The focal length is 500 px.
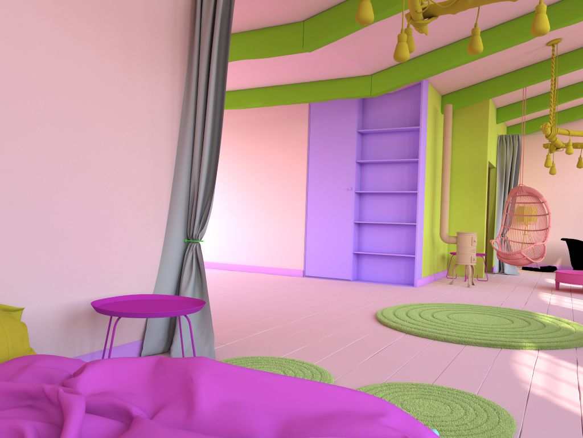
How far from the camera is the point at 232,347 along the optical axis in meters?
3.63

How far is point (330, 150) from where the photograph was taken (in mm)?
8007

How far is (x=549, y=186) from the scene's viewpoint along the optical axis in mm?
11402

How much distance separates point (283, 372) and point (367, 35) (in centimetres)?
415

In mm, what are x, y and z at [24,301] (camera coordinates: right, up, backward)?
(-1363, -390, -2574)

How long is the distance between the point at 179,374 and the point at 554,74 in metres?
7.95

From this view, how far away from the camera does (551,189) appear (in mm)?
11378

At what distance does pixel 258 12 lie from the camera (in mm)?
4914

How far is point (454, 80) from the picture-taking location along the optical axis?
25.6ft

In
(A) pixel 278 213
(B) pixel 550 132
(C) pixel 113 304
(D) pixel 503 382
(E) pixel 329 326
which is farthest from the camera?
(A) pixel 278 213

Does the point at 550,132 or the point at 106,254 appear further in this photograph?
the point at 550,132

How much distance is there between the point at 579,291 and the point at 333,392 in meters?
7.40

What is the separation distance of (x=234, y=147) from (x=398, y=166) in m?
2.94

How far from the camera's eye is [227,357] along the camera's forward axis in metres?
3.36

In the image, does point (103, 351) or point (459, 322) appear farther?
point (459, 322)

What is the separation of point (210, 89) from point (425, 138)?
192 inches

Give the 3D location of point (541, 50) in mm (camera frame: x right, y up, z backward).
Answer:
(3580, 2496, -7239)

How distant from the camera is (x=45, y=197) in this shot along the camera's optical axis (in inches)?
105

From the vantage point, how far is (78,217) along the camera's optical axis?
9.34 feet

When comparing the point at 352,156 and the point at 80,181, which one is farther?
the point at 352,156

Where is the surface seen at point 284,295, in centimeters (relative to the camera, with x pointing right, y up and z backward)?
(-8, -86, -617)

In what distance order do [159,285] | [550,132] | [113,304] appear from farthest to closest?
[550,132] > [159,285] > [113,304]

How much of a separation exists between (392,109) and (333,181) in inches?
56.2
